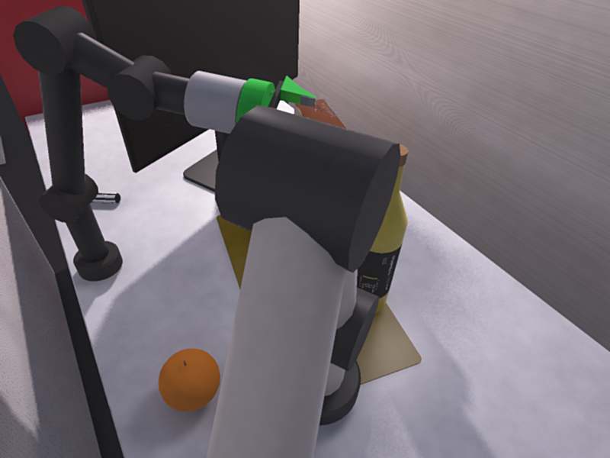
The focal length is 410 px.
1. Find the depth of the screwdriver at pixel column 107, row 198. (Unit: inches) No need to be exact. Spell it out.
thirty-five inches
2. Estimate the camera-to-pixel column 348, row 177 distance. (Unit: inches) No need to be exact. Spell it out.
nine inches
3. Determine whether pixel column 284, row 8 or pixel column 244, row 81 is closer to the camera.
pixel column 244, row 81
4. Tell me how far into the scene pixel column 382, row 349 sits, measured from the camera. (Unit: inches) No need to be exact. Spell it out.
twenty-six inches
